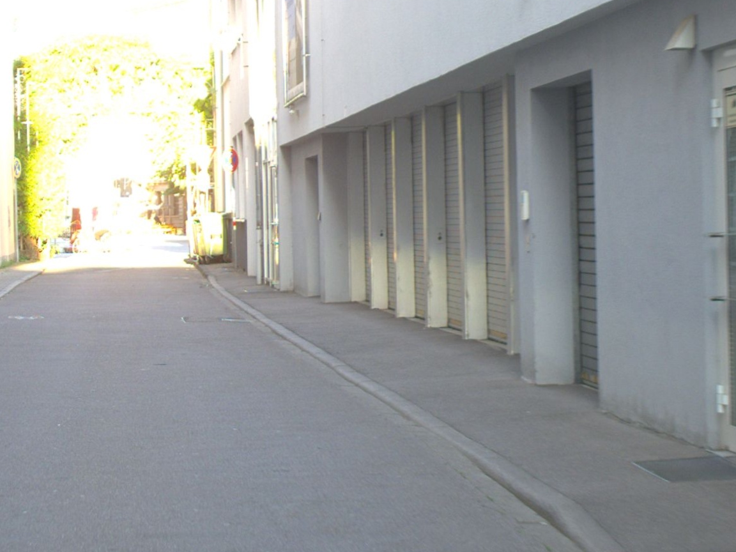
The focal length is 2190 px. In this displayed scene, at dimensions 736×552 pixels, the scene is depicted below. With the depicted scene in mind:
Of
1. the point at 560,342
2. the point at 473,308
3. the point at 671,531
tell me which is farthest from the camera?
the point at 473,308

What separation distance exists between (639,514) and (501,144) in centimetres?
1283

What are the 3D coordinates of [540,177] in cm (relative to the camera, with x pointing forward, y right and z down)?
(2044, 160, -91)

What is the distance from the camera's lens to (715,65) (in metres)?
12.4

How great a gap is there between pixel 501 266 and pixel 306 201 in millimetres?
16421

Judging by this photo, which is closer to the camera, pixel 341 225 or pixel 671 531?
pixel 671 531

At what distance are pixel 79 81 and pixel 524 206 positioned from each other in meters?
48.5

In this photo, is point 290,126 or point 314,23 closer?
point 314,23

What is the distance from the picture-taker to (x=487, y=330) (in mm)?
23120

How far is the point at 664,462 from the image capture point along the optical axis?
12243 mm

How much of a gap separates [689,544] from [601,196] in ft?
24.8

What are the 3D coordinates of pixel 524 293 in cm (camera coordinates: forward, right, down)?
(2047, 146, 16)

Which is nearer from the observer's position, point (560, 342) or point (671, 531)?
point (671, 531)

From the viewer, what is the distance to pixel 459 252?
25817mm

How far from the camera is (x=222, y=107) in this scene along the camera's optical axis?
68.0 metres

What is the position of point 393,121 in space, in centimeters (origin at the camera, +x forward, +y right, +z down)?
(3014, 35, -211)

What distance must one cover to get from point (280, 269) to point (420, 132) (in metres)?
15.2

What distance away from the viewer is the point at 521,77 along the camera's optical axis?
67.5 ft

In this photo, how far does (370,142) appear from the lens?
33.7m

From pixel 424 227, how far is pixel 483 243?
535cm

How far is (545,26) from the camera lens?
1627cm

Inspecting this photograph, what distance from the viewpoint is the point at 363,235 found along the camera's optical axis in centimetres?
3386

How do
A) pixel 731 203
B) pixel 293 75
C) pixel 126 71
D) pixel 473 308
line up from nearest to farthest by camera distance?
pixel 731 203 < pixel 473 308 < pixel 293 75 < pixel 126 71
